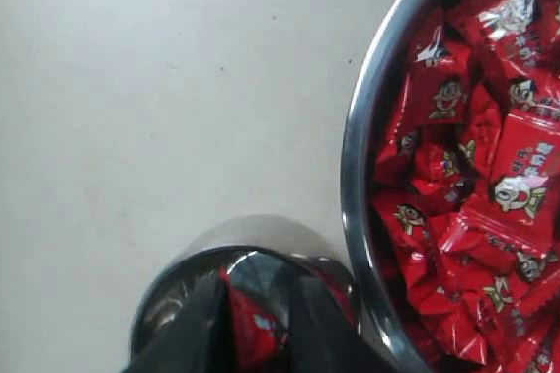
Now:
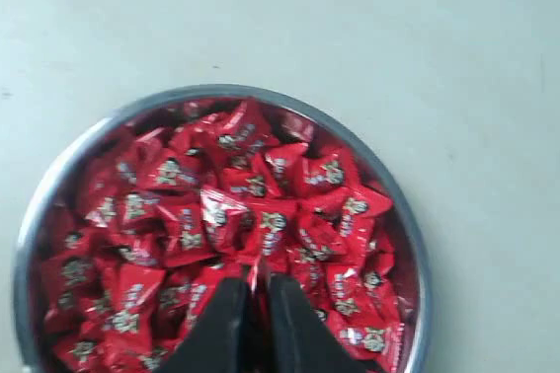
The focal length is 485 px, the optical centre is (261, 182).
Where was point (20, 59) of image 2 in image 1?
out of view
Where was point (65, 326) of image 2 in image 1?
[389, 178]
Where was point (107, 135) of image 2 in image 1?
out of view
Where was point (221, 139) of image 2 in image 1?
out of view
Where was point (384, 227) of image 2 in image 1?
out of view
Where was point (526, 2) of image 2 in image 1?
out of view
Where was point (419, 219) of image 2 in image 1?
out of view
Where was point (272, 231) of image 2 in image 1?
out of view
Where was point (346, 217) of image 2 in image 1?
out of view
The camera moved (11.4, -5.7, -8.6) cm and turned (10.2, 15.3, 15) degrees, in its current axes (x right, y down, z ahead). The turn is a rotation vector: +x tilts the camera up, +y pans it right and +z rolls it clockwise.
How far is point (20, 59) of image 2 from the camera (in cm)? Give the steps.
Same point in image 1: out of view, so can't triangulate
Depth: about 32.1 cm
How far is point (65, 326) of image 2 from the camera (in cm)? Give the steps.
Same point in image 1: (389, 178)
Lens distortion: small
Without the rotation = (389, 178) rotated by (-10.2, -15.3, -15) degrees = (264, 248)
Disparity in x = 264 - 65 = 199 px
Pixels from centre = 264 - 261 = 3 px
Depth = (focal length * move right - pixels from centre * move ahead) / disparity = (485 * 11.4 - 3 * (-8.6)) / 199 = (5529 - (-25.8)) / 199 = 5554.8 / 199 = 27.9 cm
